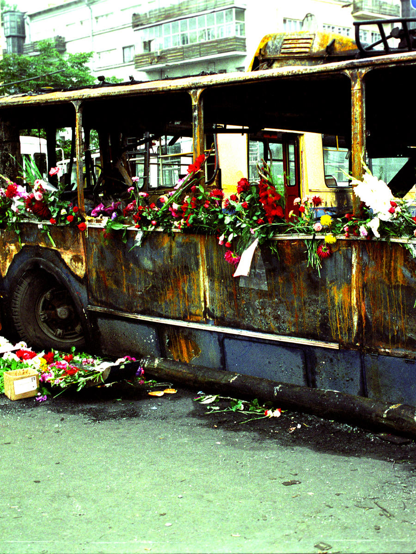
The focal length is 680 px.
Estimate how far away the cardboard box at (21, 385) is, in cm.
537.9
